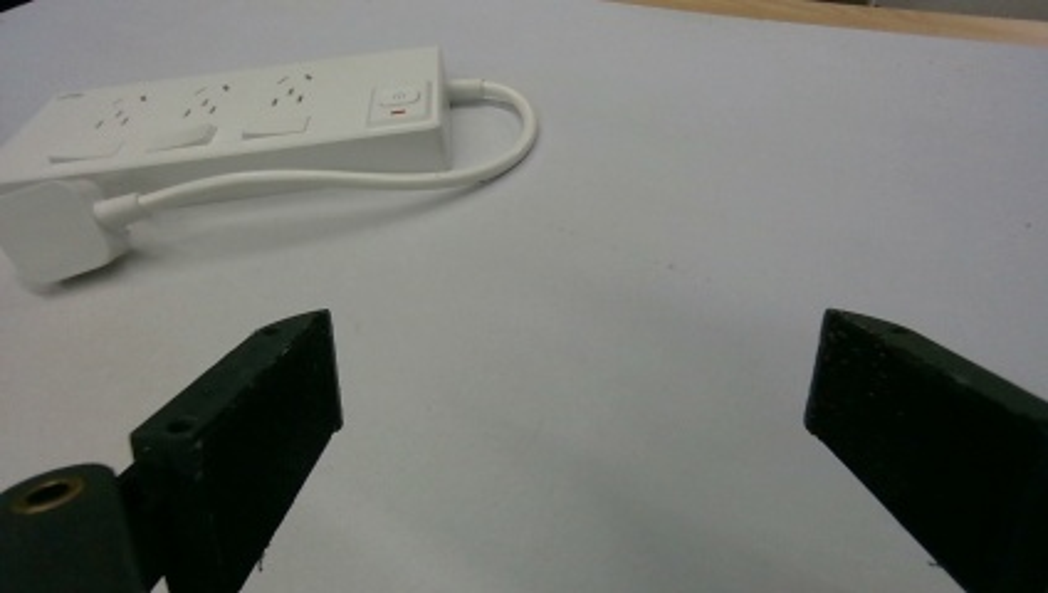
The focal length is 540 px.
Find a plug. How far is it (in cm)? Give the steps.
Pixel: (55, 240)
Edge pixels: (44, 184), (75, 275)
Size in pixels = √((75 - 44)² + (275 - 184)²) = 96 px
True size ≈ 3.7 cm
Depth = focal length · true size / size in pixels = 540 · 3.7 / 96 = 20.8 cm
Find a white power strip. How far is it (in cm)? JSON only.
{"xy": [129, 151], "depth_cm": 24.3}
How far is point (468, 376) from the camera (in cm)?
17.7
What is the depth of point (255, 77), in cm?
28.5
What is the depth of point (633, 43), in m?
0.33
